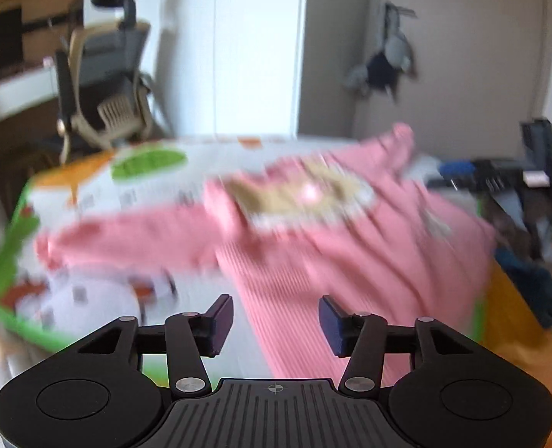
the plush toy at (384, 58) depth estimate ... 99.5 centimeters
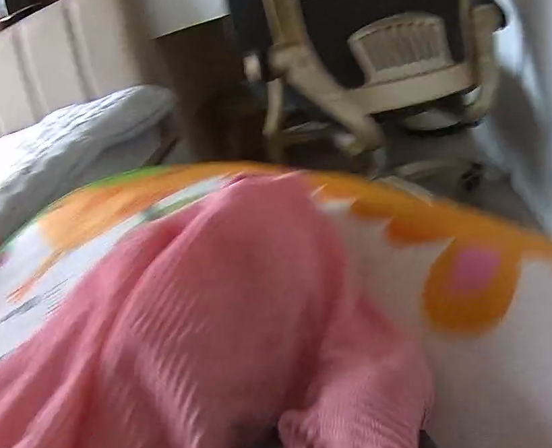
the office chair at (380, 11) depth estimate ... 89.9 centimeters
